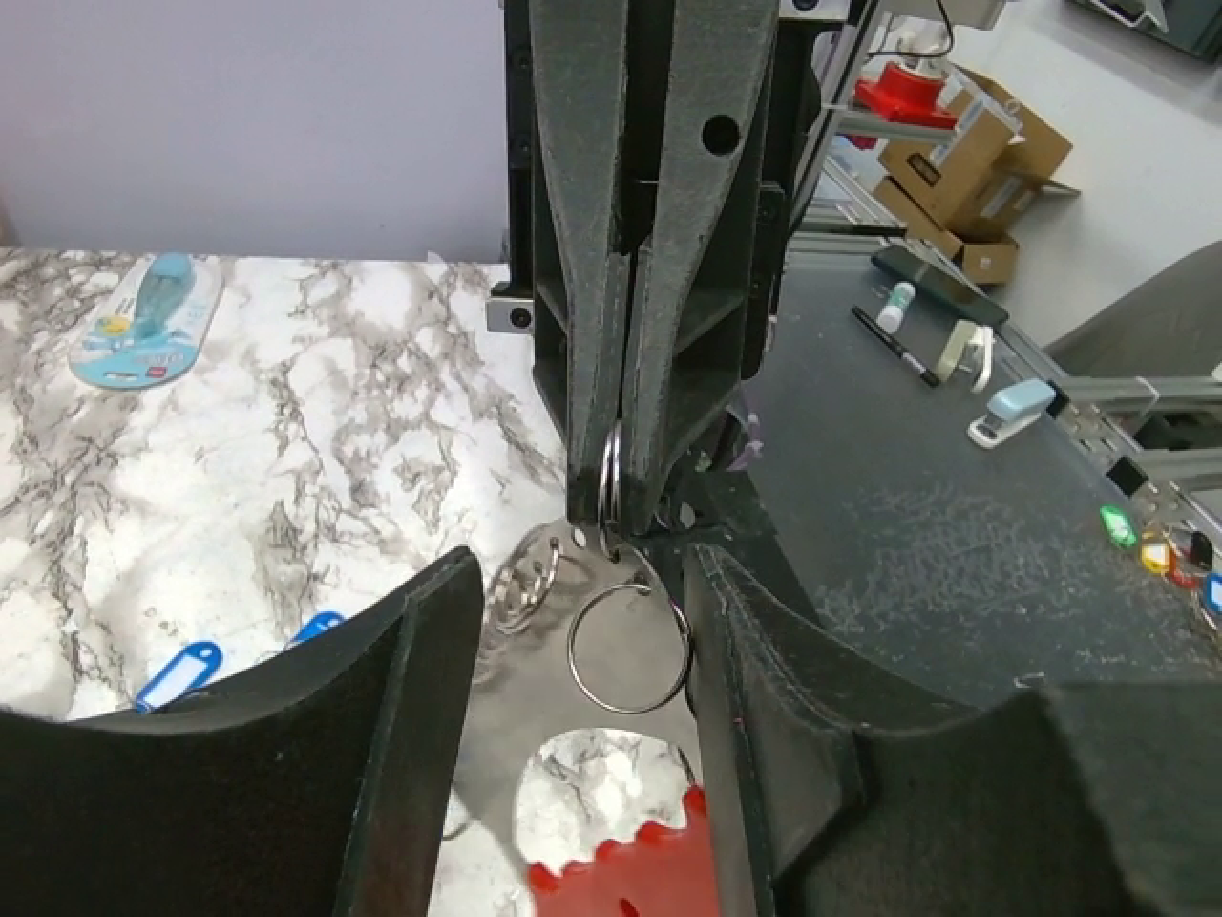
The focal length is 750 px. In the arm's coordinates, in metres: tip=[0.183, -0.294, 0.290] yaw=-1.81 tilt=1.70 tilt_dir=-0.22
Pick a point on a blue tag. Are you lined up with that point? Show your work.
Blue tag: pixel (197, 660)
Going straight down, the gripper lands at: (581, 561)
Offset right in the image ~ -0.168 m
Offset up in the image ~ 0.127 m (measured in the arm's xy plane; from this camera angle, the point appears below the landing spot)
Image right, in the arm's axes = (cos(yaw), sin(yaw)) = (cos(-1.81), sin(-1.81)) = (-0.237, -0.972)
Image up, in the arm's axes = (-sin(yaw), cos(yaw)) = (0.972, -0.237)
Move = offset right * image right + offset up * image up = -0.168 * (-0.237, -0.972) + 0.127 * (0.972, -0.237) = (0.163, 0.133) m
Target = tip + move = (0.183, -0.294) + (0.163, 0.133) = (0.346, -0.161) m
Distance to move = sqrt(0.163**2 + 0.133**2) = 0.210 m
Lined up (within 0.02 m)? 0.210 >= 0.02, so no
